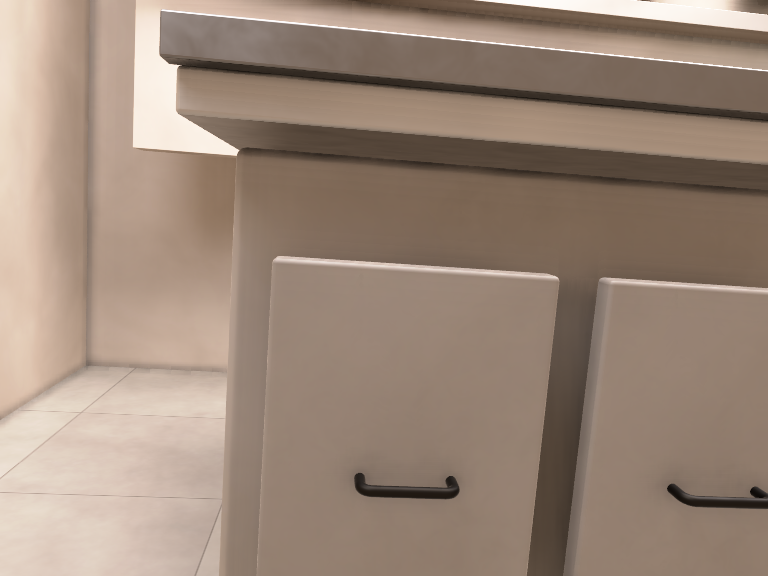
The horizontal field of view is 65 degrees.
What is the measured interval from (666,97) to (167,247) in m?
2.153

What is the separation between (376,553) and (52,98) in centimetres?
199.5

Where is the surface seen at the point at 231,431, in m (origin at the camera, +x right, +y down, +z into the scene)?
(-0.190, 0.179, 0.753)

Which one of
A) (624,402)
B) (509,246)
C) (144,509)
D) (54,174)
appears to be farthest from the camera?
(54,174)

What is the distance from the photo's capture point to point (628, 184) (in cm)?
75.3

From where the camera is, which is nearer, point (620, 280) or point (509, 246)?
point (620, 280)

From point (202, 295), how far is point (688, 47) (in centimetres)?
197.2

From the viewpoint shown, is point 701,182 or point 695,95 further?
point 701,182

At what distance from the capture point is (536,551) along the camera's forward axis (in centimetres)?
80.8

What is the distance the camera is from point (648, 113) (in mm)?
661

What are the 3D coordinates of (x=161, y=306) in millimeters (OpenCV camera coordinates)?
(-909, 76, 2471)

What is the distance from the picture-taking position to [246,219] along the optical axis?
72.0 cm

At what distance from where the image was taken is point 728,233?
0.771 meters

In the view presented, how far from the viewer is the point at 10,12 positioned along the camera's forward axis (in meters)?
1.758

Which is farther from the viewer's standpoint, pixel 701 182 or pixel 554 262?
pixel 701 182

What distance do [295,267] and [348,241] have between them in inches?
4.47

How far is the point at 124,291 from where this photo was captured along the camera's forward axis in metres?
2.451

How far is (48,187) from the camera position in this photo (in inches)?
81.06

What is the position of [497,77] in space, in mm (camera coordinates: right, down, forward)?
(116, -215, 619)

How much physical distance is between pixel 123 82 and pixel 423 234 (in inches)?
81.00

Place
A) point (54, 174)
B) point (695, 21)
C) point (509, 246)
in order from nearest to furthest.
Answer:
point (509, 246), point (695, 21), point (54, 174)

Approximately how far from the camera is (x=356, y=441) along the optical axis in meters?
0.668

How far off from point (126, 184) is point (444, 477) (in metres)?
2.124
